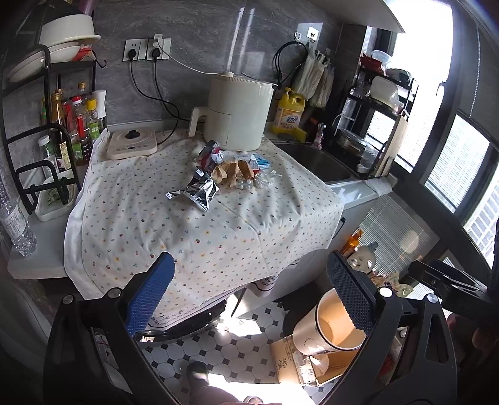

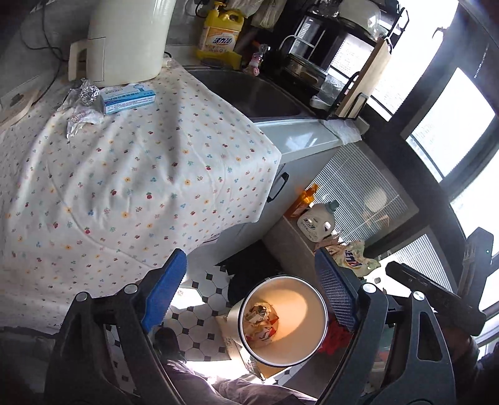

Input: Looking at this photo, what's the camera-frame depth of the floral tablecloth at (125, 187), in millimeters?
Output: 196 mm
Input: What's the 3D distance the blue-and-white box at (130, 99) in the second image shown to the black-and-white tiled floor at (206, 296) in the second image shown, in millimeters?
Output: 1026 mm
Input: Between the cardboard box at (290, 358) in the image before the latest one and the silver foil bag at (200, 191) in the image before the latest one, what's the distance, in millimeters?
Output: 887 mm
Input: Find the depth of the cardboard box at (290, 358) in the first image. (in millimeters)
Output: 670 mm
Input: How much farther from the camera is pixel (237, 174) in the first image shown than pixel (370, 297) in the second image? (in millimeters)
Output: 413 mm
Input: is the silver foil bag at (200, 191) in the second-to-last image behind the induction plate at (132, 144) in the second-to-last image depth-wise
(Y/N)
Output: N
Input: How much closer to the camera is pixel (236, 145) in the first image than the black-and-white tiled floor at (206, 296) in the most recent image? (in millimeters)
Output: 333 mm
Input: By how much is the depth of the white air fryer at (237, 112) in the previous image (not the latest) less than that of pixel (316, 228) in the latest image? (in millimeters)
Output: 336 mm
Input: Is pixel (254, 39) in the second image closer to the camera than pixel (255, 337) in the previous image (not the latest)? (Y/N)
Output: Y
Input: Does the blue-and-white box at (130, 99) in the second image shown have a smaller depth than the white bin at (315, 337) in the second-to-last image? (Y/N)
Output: Y
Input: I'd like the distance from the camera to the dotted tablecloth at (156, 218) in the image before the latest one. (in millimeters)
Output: 360 mm
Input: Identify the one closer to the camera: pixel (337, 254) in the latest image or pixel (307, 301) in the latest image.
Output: pixel (307, 301) in the latest image
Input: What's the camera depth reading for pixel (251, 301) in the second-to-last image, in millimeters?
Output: 874 mm
